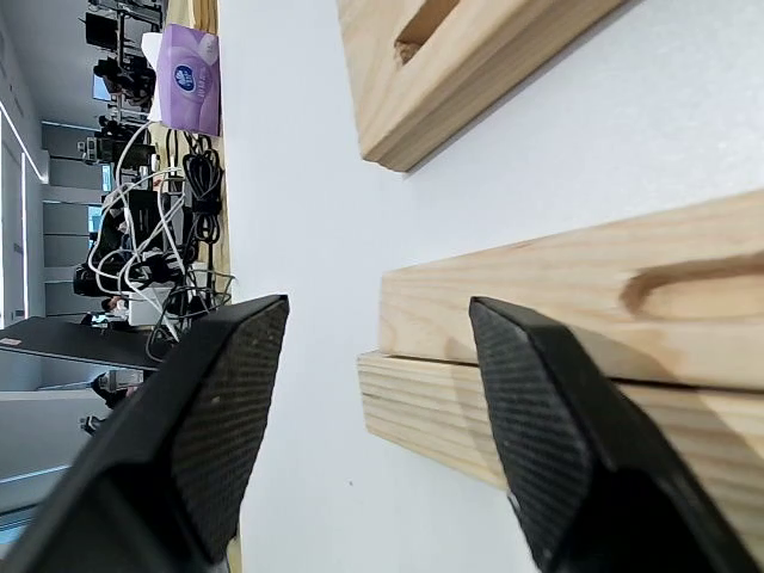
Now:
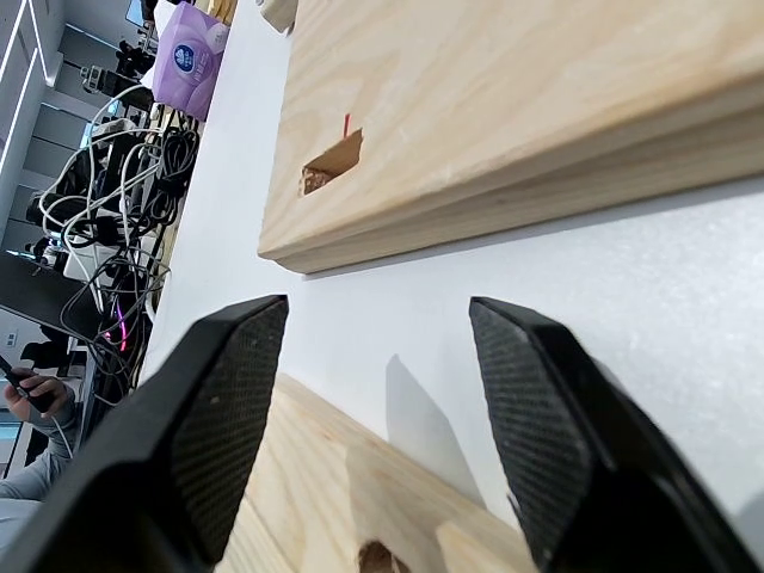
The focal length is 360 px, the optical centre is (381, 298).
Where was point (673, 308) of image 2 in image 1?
out of view
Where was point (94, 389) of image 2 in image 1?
hidden
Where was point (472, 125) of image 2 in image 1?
out of view
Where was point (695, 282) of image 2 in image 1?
out of view
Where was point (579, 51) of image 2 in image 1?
out of view
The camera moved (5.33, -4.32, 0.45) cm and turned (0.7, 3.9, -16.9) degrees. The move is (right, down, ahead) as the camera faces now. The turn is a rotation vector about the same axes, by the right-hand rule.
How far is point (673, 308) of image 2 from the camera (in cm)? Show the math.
In image 1: out of view, so can't triangulate
Estimated depth ≈ 6.8 cm
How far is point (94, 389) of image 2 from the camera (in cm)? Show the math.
In image 1: hidden, so can't triangulate
Estimated depth ≈ 53.0 cm
